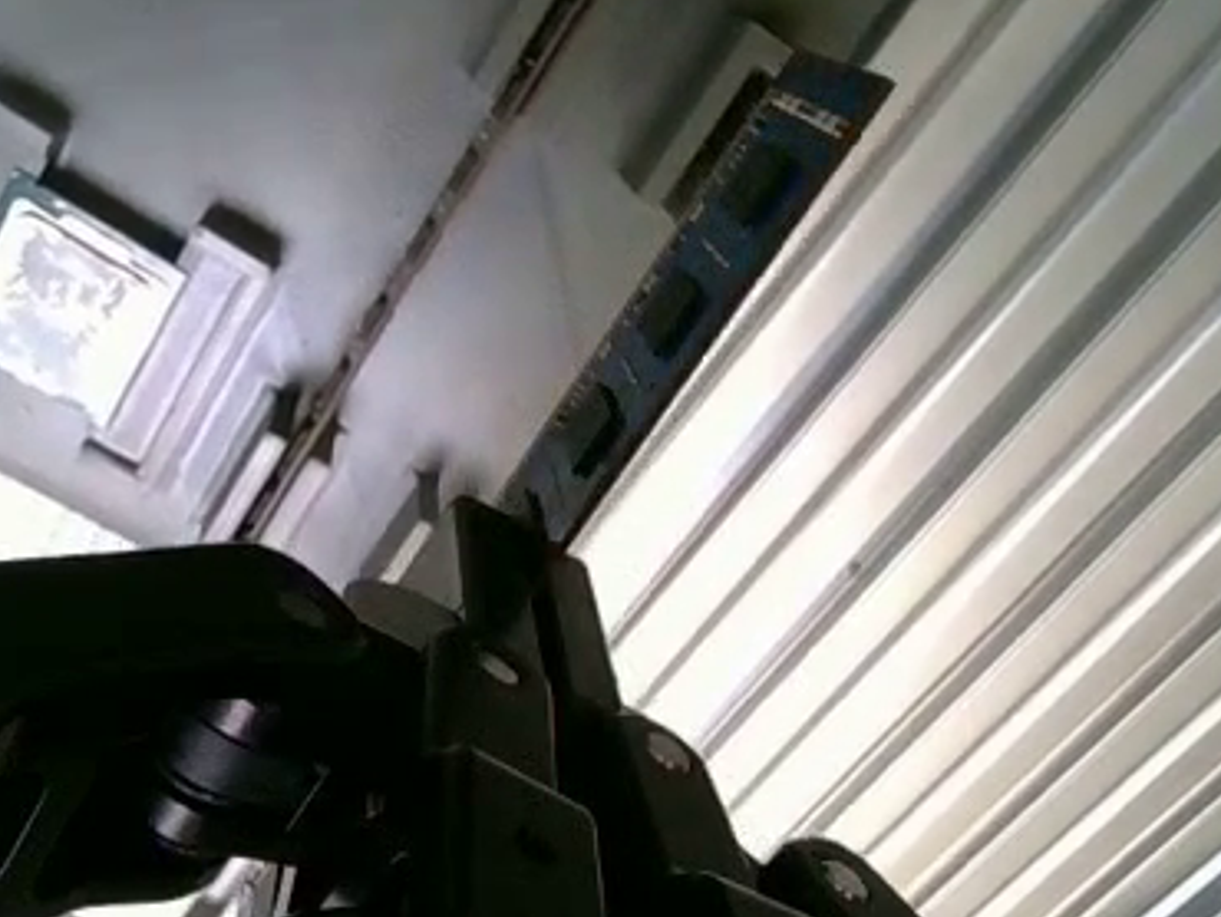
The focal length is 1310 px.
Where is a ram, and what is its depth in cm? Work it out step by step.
Location: (707, 268)
Endpoints: (542, 517), (844, 64)
Span in the image = sqrt((844 - 542)^2 + (517 - 64)^2) = 544 px
Real span ≈ 5.8 cm
Depth = focal length * real span / span in the image = 1310 * 5.8 / 544 = 14.0 cm
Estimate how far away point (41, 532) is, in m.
0.30
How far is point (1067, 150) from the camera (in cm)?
26.1
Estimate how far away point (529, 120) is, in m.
0.25
